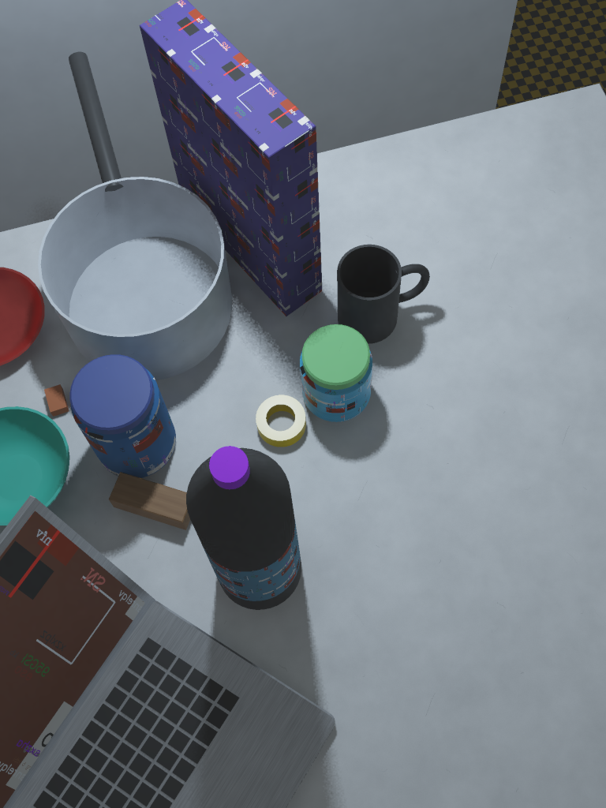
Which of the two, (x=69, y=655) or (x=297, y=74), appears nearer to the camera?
(x=69, y=655)

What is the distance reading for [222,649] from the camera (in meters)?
1.025

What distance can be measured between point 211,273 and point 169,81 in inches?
10.15

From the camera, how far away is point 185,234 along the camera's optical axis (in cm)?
121.5

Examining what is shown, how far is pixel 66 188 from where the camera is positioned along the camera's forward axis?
1.641m

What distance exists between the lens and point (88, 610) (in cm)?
98.3

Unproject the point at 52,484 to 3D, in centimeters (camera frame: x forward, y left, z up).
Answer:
(110.4, 27.0, -8.7)

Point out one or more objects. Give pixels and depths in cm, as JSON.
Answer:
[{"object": "jar", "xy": [336, 372], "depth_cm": 104.9}]

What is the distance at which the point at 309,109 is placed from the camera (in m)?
1.627

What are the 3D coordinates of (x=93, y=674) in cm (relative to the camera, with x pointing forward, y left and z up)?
(100.9, 20.6, -26.6)

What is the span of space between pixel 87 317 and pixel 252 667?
45.0 cm

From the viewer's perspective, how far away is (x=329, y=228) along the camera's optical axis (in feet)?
4.050

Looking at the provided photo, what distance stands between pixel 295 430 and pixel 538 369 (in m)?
0.283

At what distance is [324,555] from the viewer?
107.2cm

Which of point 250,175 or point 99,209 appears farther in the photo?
point 99,209

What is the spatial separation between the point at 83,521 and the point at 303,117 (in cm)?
48.2

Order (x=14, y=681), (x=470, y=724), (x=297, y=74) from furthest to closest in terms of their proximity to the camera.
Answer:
(x=297, y=74), (x=470, y=724), (x=14, y=681)

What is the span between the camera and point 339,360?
3.457ft
